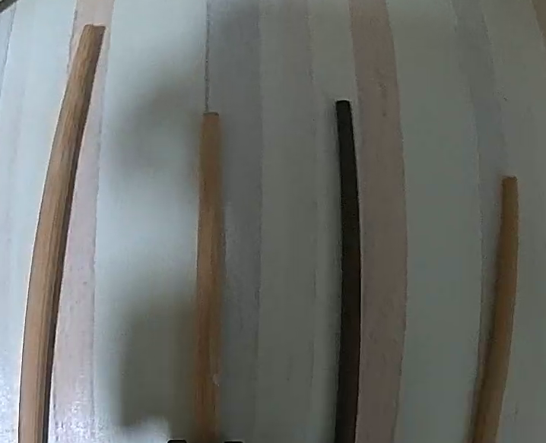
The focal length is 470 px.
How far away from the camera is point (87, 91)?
0.127m

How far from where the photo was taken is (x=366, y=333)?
130mm

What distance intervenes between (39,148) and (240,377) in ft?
0.288

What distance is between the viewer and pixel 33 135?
0.404 ft

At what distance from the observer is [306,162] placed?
0.134 metres

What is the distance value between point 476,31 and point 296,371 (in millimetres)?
137

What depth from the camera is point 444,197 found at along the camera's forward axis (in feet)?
0.459

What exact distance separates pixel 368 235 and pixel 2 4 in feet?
0.459

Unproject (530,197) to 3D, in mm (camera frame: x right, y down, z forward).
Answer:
(90, -13, 146)

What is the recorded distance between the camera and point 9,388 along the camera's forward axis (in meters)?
0.112

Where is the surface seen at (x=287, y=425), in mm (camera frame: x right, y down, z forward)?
(5, 57, 123)

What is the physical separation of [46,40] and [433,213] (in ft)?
0.425

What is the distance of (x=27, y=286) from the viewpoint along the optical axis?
117 mm

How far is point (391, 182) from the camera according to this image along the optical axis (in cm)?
13.7

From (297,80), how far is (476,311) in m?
0.089

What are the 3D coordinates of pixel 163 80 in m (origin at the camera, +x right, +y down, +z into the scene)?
(-0.030, -0.042, 0.131)

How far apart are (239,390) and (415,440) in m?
0.058

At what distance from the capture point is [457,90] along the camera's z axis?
0.147 meters
